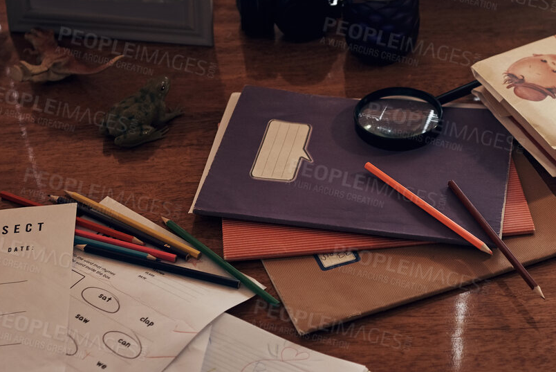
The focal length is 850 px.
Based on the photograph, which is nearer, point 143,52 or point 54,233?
point 54,233

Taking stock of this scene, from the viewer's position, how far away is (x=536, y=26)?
4.18ft

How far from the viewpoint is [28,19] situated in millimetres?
1320

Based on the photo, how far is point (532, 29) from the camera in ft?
4.16

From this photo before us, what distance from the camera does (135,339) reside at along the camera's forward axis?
881 mm

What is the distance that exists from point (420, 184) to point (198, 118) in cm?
33

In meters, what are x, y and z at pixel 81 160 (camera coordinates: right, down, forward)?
(-0.25, -0.03, 1.12)

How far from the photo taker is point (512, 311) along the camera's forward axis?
0.89 meters

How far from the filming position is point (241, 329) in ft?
2.92

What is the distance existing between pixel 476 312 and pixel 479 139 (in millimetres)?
267

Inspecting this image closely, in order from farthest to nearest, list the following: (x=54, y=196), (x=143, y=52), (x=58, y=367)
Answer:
1. (x=143, y=52)
2. (x=54, y=196)
3. (x=58, y=367)

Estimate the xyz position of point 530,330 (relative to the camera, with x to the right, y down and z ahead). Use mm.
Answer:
(265, 151, 870)

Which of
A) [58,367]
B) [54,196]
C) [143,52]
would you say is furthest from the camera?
[143,52]

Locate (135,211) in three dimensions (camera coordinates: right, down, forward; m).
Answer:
(-0.17, 0.03, 1.03)

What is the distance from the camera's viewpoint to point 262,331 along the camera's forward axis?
887 mm

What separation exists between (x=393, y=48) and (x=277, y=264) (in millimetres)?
415

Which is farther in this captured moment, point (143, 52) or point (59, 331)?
point (143, 52)

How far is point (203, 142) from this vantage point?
3.70 ft

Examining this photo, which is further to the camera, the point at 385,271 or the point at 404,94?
the point at 404,94

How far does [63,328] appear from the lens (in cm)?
90

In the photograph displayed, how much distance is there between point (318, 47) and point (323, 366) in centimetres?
57

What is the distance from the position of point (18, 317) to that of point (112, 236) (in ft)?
0.45

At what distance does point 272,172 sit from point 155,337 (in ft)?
0.87
